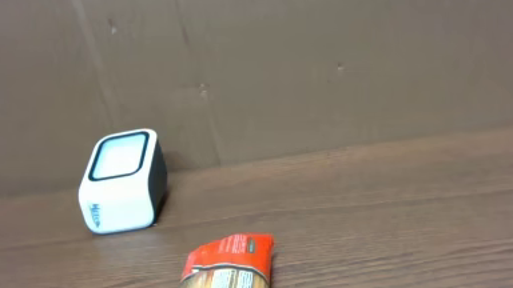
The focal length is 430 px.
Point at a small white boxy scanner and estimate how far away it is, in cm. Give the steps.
Position in the image: (124, 180)
Opposite edges: (82, 181), (166, 181)
Span in the image = 166 − 82 = 84 px
True span ≈ 10.3 cm
Depth = focal length × true span / span in the image = 430 × 10.3 / 84 = 52.7 cm
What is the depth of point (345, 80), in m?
0.579
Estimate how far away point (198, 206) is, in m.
0.552
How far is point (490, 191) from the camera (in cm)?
44.7
